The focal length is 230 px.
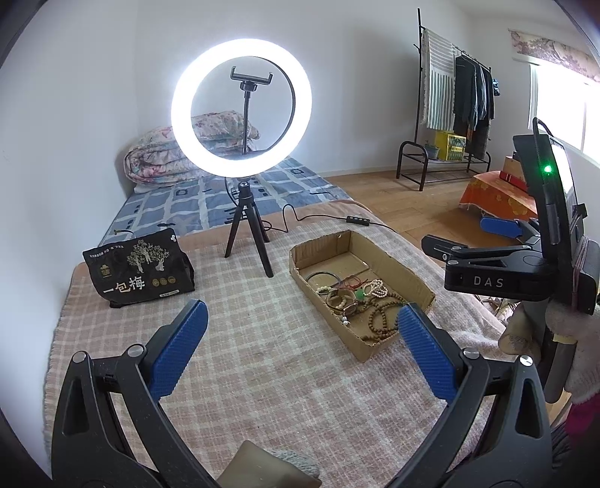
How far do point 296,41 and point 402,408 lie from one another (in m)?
1.994

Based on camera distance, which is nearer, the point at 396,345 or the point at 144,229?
the point at 396,345

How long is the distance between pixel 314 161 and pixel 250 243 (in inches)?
57.78

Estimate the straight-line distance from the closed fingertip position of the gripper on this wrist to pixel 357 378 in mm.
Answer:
255

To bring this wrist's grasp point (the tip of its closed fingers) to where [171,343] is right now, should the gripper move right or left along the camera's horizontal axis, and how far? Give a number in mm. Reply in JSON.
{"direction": "left", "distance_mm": 51}

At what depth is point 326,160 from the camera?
1.915 meters

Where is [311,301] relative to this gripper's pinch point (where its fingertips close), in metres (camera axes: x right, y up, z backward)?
(0.020, -0.088, -0.297)

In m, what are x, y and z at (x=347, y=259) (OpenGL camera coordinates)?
(0.107, -0.053, -0.520)

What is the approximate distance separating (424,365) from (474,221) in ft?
5.785

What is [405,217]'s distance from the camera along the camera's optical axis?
137.5cm

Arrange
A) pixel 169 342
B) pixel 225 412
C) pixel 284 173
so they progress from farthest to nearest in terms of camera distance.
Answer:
1. pixel 284 173
2. pixel 225 412
3. pixel 169 342

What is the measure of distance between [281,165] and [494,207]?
4.859ft

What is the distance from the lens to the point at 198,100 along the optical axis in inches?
50.07

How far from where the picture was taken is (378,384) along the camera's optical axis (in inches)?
11.00

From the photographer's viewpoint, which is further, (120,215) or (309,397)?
(120,215)

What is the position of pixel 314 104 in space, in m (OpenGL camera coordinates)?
(0.106, 1.039, -1.605)

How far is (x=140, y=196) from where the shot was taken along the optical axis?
3.250ft

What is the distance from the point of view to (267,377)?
0.299 meters

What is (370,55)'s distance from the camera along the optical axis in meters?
1.489

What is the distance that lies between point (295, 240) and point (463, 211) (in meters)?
1.560

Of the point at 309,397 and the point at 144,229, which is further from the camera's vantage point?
the point at 144,229

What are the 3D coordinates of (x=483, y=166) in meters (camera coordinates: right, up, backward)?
(2.471, 0.939, -2.283)

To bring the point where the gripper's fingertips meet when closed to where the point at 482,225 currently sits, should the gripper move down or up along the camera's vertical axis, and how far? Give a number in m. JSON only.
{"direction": "up", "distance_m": 0.048}

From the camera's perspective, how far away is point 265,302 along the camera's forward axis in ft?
1.401

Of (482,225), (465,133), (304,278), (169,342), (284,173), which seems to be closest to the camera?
(169,342)

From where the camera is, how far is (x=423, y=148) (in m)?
1.610

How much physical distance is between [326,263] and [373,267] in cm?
10.6
